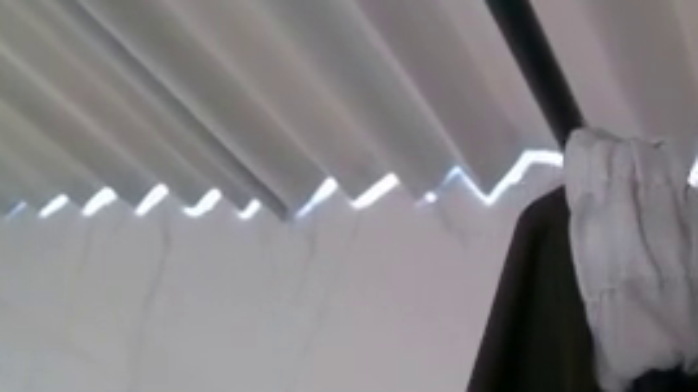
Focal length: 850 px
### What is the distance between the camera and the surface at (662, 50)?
51.8 inches

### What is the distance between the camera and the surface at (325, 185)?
77.1 inches

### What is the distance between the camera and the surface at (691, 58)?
52.2 inches

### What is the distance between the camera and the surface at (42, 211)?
99.5 inches

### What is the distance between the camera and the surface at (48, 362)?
84.4 inches

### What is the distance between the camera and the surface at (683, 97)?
54.5 inches

